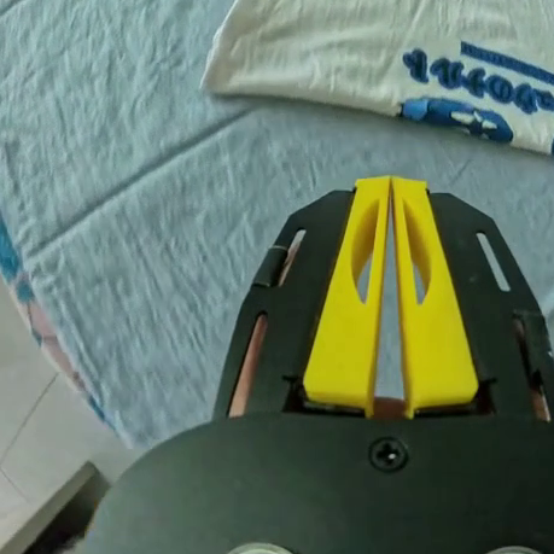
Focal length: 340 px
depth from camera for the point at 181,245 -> 248 mm.
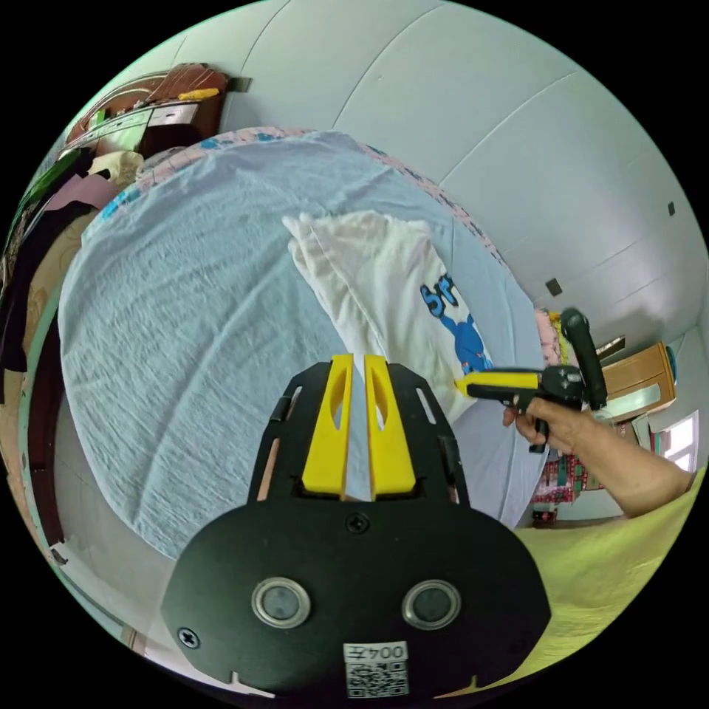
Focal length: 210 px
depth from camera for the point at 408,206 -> 474 mm.
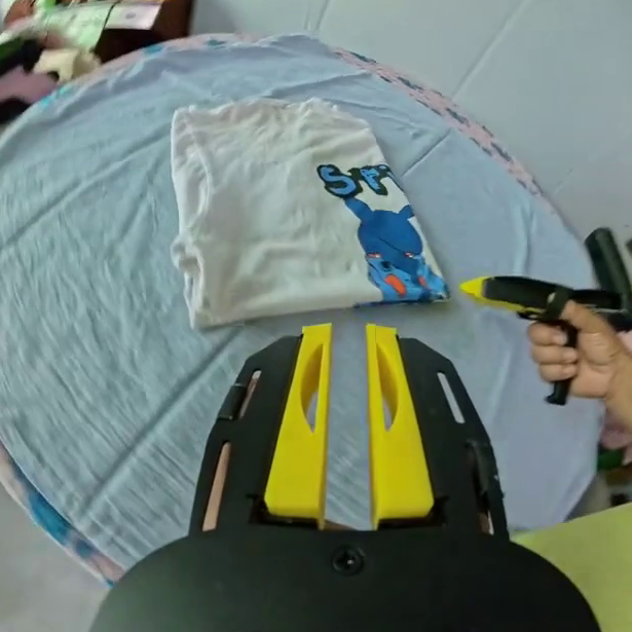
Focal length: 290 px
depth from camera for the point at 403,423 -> 76 mm.
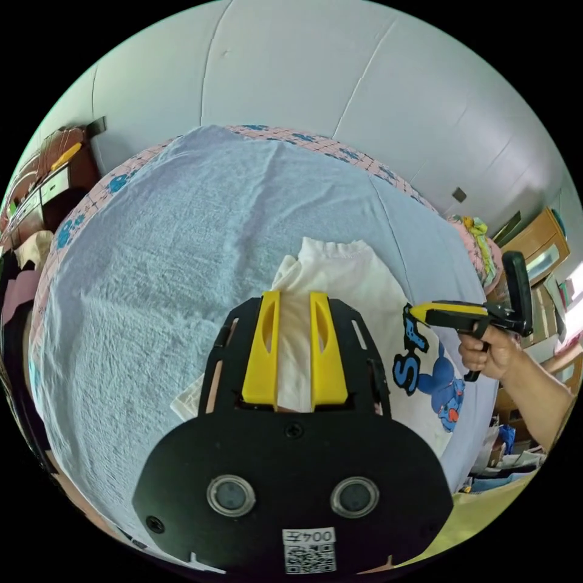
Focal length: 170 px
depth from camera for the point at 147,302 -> 149 mm.
